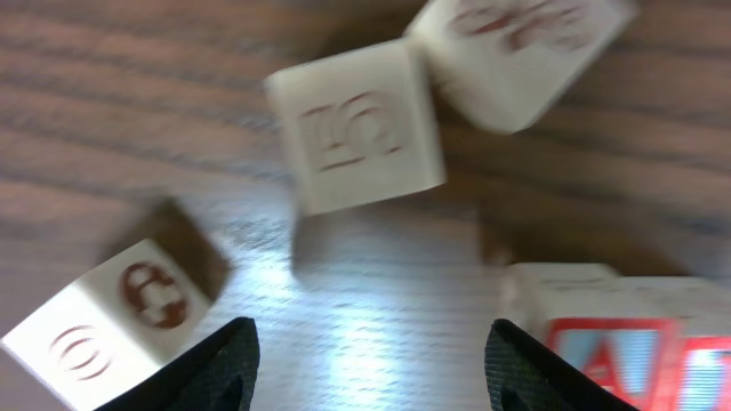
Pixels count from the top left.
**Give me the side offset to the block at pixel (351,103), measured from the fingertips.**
Should be 0.2 centimeters to the left.

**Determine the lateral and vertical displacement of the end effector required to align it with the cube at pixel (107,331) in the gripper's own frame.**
Just 6.2 centimeters to the left and 0.6 centimeters up.

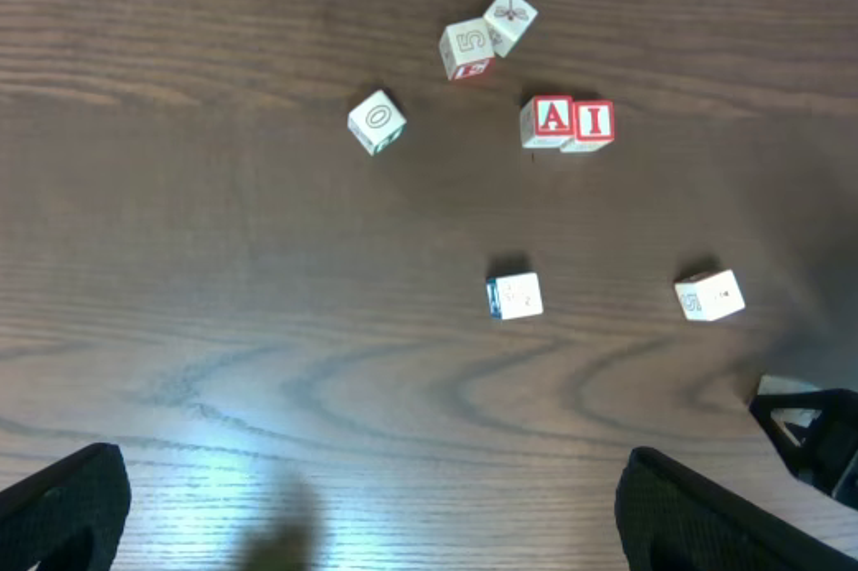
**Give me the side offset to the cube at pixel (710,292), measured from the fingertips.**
Should be 25.4 centimeters to the right.

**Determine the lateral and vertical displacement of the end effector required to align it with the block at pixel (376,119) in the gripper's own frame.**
Just 0.6 centimeters to the right and 1.0 centimeters up.

